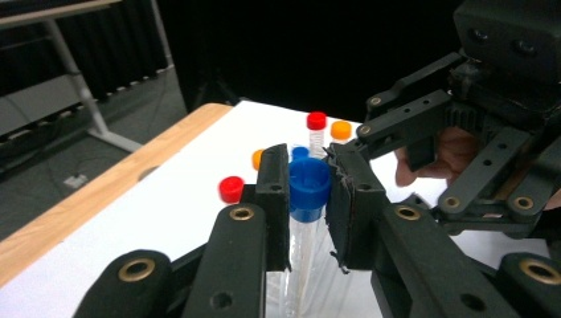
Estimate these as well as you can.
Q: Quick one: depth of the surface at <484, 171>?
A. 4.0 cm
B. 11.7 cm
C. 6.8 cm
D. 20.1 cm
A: B
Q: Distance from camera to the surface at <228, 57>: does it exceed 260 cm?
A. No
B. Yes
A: A
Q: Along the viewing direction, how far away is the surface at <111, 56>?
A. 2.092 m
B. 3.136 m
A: A
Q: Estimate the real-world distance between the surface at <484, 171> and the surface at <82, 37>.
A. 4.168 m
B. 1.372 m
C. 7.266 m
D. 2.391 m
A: D
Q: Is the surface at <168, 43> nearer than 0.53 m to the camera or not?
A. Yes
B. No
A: B
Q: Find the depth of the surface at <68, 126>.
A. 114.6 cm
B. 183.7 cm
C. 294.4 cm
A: B
